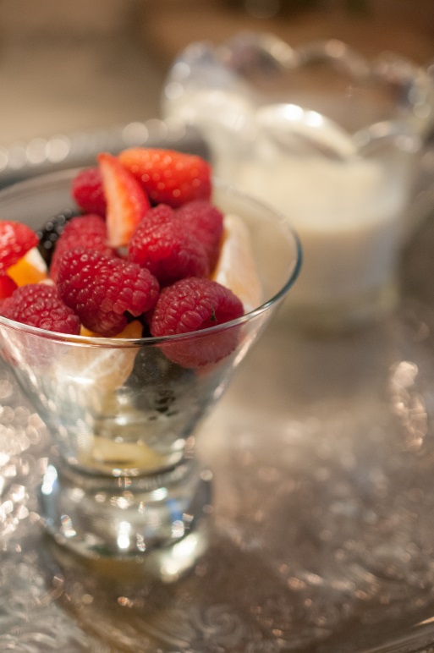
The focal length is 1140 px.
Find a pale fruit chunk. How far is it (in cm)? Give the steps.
Pixel: (238, 263)
Opposite edges: (228, 214), (248, 312)
Apparent span = √((248 - 228)² + (312 - 214)²) = 100 px
Physical span ≈ 2.4 cm
Depth = focal length × physical span / apparent span = 1140 × 2.4 / 100 = 27.4 cm
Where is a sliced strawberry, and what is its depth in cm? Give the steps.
Pixel: (121, 200)
Opposite edges: (114, 156), (127, 244)
Apparent span = √((127 - 114)² + (244 - 156)²) = 89 px
Physical span ≈ 2.1 cm
Depth = focal length × physical span / apparent span = 1140 × 2.1 / 89 = 26.9 cm
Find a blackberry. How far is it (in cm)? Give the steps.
Pixel: (52, 233)
Opposite edges: (41, 255), (67, 209)
Apparent span = √((67 - 41)² + (255 - 209)²) = 53 px
Physical span ≈ 1.3 cm
Depth = focal length × physical span / apparent span = 1140 × 1.3 / 53 = 28.0 cm
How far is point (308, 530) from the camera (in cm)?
29.0
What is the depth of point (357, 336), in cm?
36.2
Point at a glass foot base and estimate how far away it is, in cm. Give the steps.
Pixel: (130, 516)
Opposite edges: (41, 504), (205, 524)
Apparent span = √((205 - 41)² + (524 - 504)²) = 165 px
Physical span ≈ 4.2 cm
Depth = focal length × physical span / apparent span = 1140 × 4.2 / 165 = 29.0 cm
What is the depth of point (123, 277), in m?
0.245
